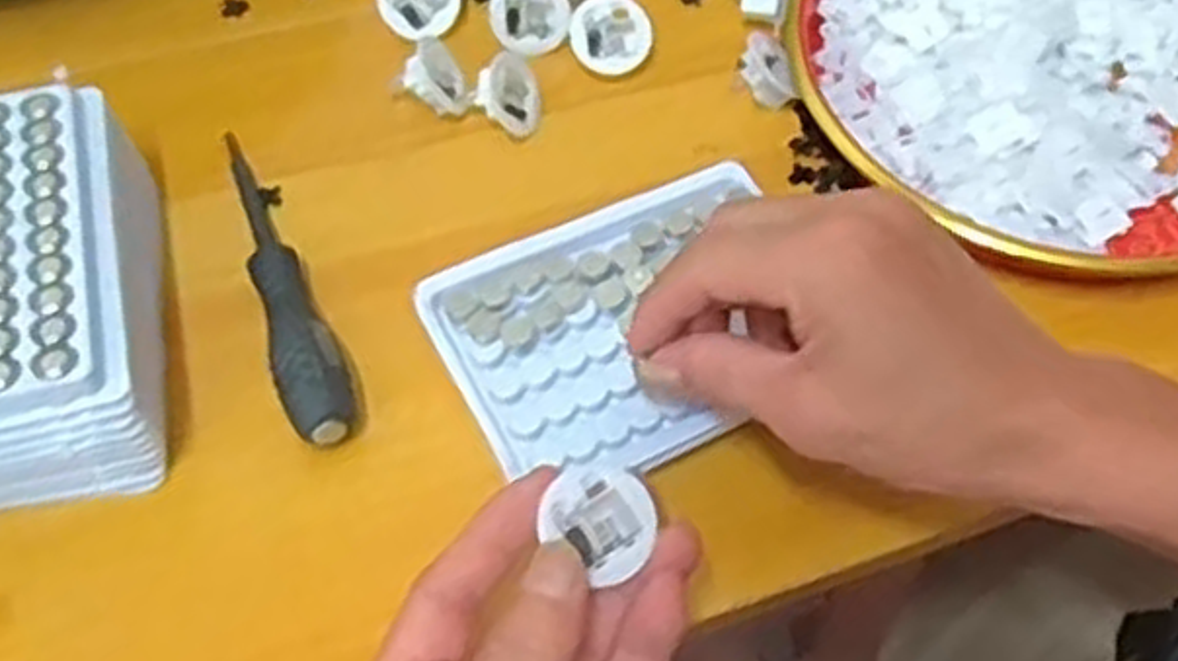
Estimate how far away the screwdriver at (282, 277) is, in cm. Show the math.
Edge pixels: (231, 133), (337, 448)
Physical size across the line of sight ≈ 11.7 cm
Size in pixels = √((337 − 231)² + (448 − 133)²) = 332 px
Focal length ≈ 1290 px
Distance = focal length × physical size / size in pixels = 1290 × 11.7 / 332 = 45.5 cm
